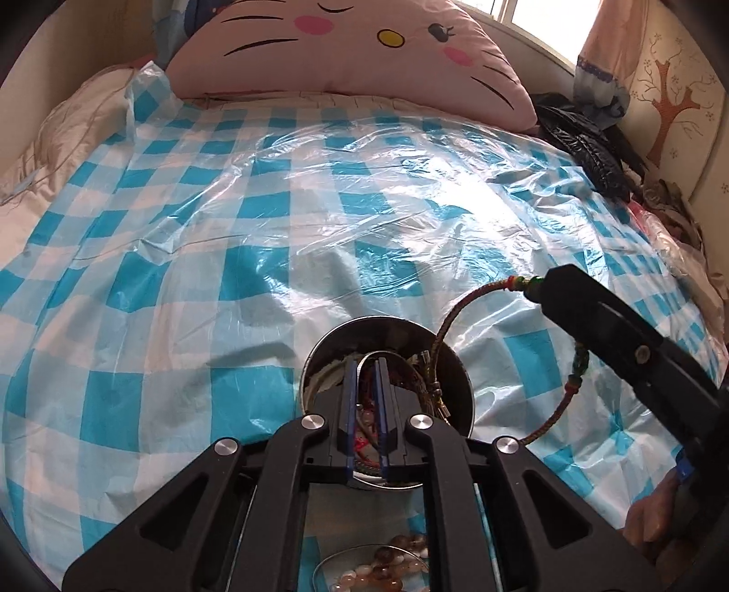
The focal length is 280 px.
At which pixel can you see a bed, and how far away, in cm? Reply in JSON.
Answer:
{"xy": [227, 254], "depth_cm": 21.4}

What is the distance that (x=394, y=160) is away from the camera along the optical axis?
0.409 metres

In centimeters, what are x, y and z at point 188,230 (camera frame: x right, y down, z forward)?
(-17.1, -6.6, 23.4)

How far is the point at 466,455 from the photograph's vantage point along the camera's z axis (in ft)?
0.216

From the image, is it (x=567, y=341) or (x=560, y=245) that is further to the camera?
(x=560, y=245)

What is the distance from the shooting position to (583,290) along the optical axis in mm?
65

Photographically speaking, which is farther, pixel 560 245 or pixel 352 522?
pixel 560 245

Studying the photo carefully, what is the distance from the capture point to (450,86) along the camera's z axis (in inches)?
22.12

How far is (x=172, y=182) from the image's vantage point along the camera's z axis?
0.292 m

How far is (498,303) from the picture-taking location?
0.230 meters

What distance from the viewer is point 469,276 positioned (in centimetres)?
25.1

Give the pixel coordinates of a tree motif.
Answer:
(670, 114)

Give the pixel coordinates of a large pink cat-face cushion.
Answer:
[346,49]

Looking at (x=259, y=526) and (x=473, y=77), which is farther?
(x=473, y=77)

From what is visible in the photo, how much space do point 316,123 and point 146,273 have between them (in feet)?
1.506

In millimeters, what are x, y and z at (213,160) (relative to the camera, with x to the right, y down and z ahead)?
(-229, -209, 350)

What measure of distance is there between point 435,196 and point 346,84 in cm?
48.2

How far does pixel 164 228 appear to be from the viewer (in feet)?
0.728

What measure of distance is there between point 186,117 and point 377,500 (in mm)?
701

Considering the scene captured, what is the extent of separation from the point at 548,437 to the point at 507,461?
0.588ft
